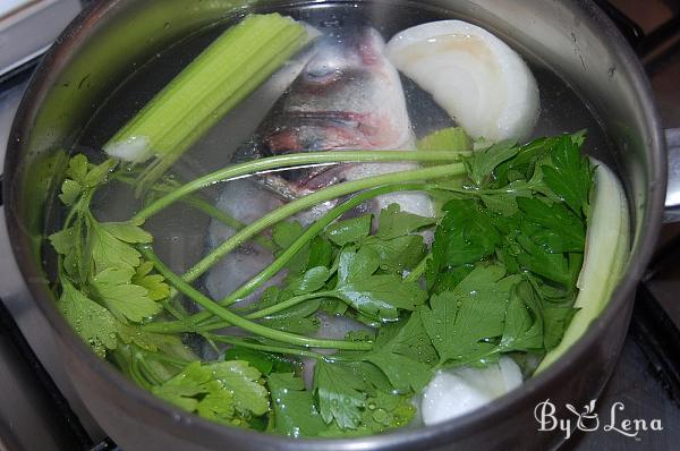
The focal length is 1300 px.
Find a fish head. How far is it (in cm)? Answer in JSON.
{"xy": [341, 100], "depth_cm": 47.3}
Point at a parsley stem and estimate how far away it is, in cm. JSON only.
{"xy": [291, 164], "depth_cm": 45.3}
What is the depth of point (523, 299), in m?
0.394
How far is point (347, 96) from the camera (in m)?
0.474
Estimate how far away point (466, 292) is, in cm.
39.7
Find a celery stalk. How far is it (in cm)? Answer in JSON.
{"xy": [206, 91], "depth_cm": 47.7}
